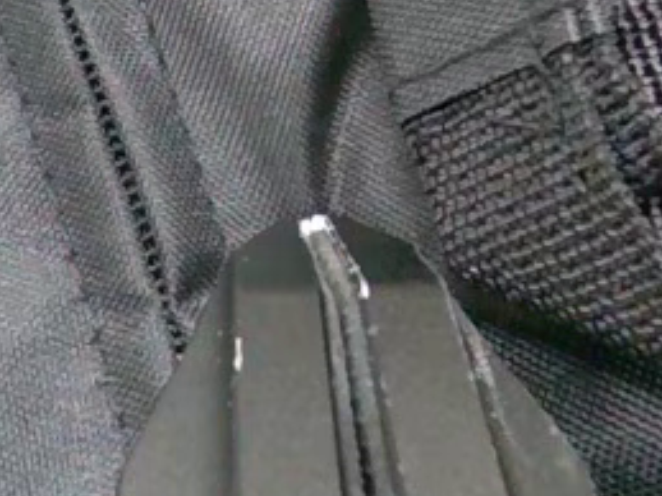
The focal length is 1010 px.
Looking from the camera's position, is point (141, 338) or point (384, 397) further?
point (141, 338)

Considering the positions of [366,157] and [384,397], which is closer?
[384,397]

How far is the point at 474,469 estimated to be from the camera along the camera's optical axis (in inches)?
2.64

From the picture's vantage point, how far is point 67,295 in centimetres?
10.1

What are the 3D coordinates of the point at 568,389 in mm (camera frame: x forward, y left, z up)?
(91, -20, -12)

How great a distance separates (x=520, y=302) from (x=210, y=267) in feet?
0.096

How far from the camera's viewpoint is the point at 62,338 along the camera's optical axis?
10.0cm

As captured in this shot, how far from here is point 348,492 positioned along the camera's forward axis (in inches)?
2.60

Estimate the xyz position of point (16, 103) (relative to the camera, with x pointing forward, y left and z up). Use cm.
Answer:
(10.6, 3.4, 1.6)

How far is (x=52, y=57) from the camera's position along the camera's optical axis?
10.5 cm

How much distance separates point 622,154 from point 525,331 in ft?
0.057

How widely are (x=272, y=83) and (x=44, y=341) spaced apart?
0.113 feet

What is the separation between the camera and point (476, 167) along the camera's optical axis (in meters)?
0.093

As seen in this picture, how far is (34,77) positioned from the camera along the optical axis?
105 mm

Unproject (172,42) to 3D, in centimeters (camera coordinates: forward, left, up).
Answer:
(10.3, 1.7, 2.1)

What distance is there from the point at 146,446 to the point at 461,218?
38mm

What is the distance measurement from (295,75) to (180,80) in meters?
0.012

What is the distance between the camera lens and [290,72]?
0.333 ft

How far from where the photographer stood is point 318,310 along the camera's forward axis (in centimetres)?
7.6

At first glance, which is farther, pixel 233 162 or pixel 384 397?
pixel 233 162

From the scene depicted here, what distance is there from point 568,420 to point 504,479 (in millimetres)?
24
